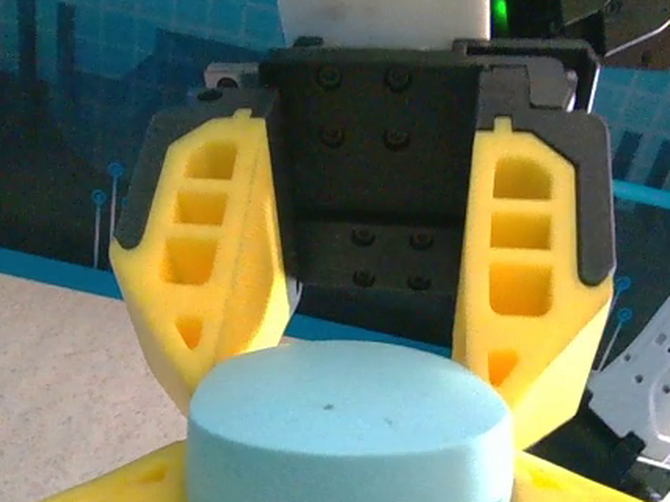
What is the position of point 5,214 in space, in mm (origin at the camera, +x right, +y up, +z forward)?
(-406, 45, 752)

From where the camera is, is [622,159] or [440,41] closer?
[440,41]

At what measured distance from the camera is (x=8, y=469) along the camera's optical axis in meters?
0.46

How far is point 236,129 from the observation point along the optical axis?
13.0 cm

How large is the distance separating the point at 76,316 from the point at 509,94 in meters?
0.62

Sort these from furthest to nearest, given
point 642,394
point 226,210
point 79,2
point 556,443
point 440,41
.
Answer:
1. point 79,2
2. point 556,443
3. point 642,394
4. point 440,41
5. point 226,210

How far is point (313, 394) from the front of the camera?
7.4cm

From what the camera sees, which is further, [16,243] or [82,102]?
[16,243]

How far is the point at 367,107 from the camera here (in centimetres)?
14.5

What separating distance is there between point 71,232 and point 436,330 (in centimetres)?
46.6

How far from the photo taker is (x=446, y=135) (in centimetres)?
14.6

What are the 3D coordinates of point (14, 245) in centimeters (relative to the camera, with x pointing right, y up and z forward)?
(-40.3, 0.7, 76.8)

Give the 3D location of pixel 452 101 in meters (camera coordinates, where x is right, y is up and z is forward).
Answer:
(0.027, 0.034, 0.140)

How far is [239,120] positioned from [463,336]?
0.07 metres

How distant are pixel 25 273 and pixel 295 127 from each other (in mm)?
691

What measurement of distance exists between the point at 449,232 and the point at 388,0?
0.06 m

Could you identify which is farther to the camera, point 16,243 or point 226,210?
point 16,243

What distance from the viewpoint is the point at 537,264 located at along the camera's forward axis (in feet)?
0.34

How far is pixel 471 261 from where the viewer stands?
10.6 cm

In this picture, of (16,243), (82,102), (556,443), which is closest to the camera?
(556,443)

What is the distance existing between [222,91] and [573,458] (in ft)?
1.22

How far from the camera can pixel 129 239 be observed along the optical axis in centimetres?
11.7

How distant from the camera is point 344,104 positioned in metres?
0.14
